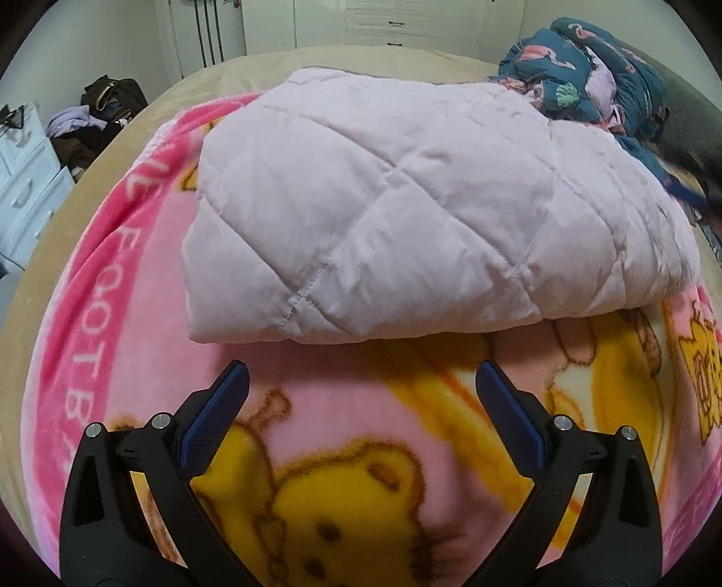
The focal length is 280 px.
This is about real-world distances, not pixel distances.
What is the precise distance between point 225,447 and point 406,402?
107 millimetres

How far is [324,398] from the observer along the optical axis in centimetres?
14.6

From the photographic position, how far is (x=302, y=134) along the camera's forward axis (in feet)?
0.414

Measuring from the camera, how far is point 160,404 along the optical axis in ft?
0.429

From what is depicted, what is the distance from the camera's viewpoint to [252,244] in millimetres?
117

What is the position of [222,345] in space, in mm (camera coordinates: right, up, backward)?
(-89, -37, -160)

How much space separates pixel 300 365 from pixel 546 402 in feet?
0.524

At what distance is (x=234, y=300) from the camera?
119 millimetres

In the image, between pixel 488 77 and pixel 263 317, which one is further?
pixel 488 77

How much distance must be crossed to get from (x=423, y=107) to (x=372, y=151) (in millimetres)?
58

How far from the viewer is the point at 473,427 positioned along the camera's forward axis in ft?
0.446

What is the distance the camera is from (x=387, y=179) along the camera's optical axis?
0.400ft

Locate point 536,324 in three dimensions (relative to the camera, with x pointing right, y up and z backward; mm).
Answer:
(127, -27, -172)

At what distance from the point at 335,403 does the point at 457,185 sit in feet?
0.429

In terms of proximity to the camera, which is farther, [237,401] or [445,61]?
[445,61]

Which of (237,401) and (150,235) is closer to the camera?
(237,401)

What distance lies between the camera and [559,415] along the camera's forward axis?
0.213 ft

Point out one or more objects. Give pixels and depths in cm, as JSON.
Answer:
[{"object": "pink cartoon-bear blanket", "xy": [316, 452], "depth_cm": 12.9}, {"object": "pale pink quilted garment", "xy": [406, 212], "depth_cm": 12.0}]
